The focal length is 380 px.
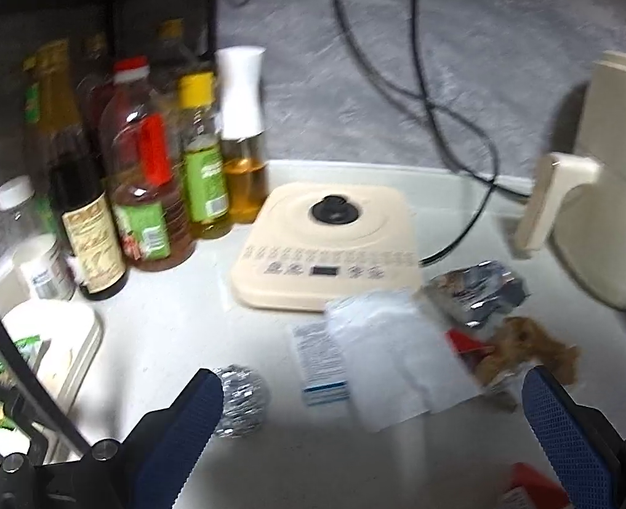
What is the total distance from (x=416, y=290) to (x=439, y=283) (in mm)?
32

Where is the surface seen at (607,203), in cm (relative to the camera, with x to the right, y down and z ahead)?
(28.5, -5.4, 28.5)

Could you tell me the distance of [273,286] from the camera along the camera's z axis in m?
0.317

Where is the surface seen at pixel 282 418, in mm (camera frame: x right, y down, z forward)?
(-23, 109, 239)

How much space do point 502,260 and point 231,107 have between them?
348mm

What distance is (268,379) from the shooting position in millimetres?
267

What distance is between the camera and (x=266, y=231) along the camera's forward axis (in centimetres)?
39.1

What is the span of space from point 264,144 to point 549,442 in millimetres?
474

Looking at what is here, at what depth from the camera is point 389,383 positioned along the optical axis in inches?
8.89

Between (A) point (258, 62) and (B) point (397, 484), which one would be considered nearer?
(B) point (397, 484)

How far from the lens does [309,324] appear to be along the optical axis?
282 millimetres

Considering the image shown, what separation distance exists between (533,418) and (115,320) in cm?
34.4

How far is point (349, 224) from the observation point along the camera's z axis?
15.73 inches

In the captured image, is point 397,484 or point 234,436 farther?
point 234,436

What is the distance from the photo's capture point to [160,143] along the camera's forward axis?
326 millimetres

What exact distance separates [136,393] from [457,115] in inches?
18.00

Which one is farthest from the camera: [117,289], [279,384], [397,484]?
[117,289]

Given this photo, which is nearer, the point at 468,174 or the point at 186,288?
the point at 186,288

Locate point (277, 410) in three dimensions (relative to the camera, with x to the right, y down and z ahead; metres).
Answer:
(-0.026, 0.106, 0.244)

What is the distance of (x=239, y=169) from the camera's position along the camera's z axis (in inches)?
17.07

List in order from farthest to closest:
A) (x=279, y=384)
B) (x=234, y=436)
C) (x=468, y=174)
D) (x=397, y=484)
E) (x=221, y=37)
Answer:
(x=468, y=174) > (x=221, y=37) > (x=279, y=384) > (x=234, y=436) > (x=397, y=484)

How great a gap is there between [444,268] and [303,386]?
0.210 meters

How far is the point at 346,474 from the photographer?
7.92 inches
